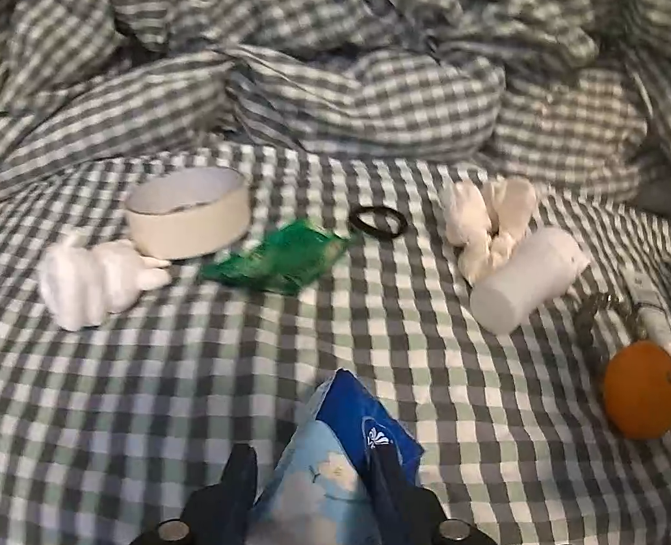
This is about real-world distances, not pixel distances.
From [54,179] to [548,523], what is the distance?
432 mm

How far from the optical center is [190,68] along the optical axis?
0.305 m

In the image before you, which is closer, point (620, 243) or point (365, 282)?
point (365, 282)

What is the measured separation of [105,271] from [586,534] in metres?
0.276

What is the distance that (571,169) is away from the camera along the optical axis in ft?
1.148

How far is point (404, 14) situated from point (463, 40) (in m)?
0.057

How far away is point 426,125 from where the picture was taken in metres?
0.336

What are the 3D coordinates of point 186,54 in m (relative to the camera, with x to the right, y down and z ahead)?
(-0.128, -0.207, 0.311)

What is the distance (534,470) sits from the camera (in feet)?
0.497

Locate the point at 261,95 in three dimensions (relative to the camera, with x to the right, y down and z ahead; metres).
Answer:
(-0.062, -0.159, 0.326)

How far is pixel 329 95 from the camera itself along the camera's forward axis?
33.6cm

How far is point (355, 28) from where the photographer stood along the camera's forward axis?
308 millimetres

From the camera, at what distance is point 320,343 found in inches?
7.68

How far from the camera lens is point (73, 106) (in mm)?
290

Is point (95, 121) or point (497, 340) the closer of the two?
point (497, 340)

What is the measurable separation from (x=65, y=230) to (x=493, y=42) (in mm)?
387

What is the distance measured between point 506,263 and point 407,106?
0.180 m

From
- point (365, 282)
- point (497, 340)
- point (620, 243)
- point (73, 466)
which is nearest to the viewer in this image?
point (73, 466)

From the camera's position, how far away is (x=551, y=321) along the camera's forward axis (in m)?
0.232

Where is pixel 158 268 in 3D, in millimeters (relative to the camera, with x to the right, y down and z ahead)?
(-103, -5, 221)

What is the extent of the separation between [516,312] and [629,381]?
0.077 meters

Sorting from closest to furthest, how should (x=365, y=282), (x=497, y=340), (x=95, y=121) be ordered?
(x=497, y=340) < (x=365, y=282) < (x=95, y=121)

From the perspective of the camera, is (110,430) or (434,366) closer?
(110,430)
